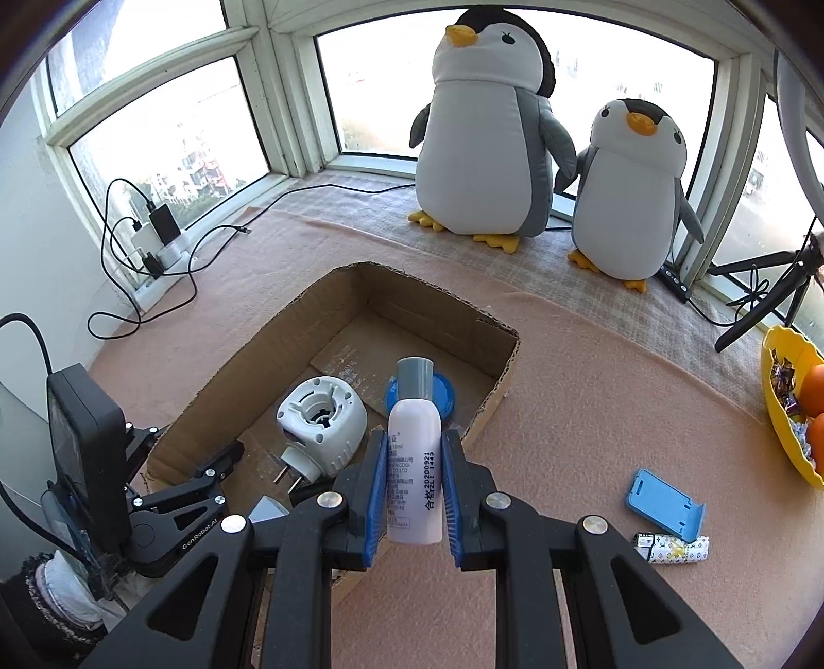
[request] Would a gripper moving from the patterned lighter to the grey cap near 416,372 need to go leftward in the frame?
[reply] yes
[request] Viewed from the camera, which direction does the patterned lighter move if it trades places with the grey cap near 416,372: right or left?
[reply] left
[request] If the photo were read like a map with north at the top, which of the grey cap near 416,372 or the patterned lighter would be further north?
[reply] the grey cap
